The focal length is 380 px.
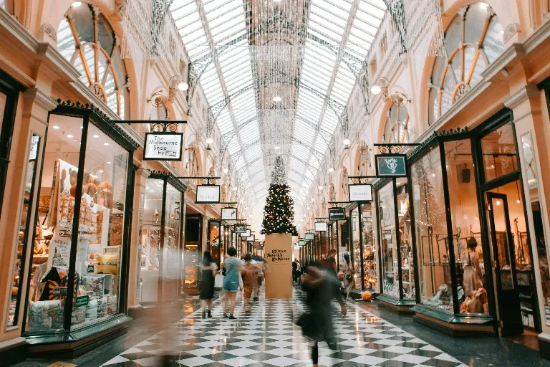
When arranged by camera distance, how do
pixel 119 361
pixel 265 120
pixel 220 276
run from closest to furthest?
pixel 119 361 → pixel 220 276 → pixel 265 120

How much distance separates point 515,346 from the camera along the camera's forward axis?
17.4 ft

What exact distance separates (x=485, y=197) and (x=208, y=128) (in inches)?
526

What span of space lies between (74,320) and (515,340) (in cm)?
652

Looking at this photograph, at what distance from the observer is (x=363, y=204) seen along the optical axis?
44.4 ft

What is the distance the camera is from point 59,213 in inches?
218

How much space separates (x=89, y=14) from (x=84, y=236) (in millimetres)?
4029

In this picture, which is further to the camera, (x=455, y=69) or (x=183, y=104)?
(x=183, y=104)

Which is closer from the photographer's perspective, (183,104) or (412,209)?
(412,209)

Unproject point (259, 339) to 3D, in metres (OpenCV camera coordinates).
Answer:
(-0.25, 2.57, 6.23)

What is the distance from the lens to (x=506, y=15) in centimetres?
561

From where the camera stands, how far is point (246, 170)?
120ft

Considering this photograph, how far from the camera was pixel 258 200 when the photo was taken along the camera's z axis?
162 ft

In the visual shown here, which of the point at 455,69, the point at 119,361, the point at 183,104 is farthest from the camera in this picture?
the point at 183,104

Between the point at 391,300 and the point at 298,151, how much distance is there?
865 inches

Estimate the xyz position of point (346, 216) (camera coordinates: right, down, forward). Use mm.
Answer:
(3068, 1434, 16297)

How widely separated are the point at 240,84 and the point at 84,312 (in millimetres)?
14713

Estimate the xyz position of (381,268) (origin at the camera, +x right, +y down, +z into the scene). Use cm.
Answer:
(333, 265, 1184)

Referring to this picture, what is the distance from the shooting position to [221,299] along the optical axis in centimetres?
1319

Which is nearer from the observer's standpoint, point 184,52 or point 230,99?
point 184,52

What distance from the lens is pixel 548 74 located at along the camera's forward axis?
4.70m

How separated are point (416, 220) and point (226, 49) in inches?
391

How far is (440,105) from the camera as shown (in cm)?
819
